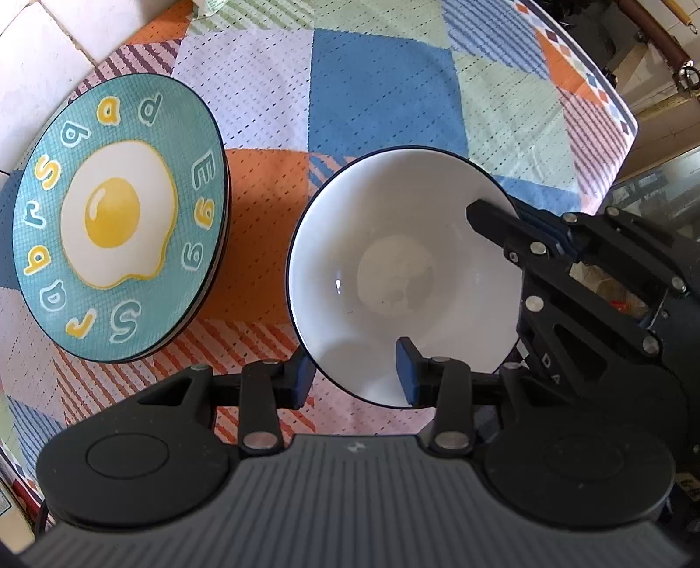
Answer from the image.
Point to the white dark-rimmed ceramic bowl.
405,280

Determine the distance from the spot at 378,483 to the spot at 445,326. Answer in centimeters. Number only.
12.8

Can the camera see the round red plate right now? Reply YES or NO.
NO

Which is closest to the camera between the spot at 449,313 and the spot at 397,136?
spot at 449,313

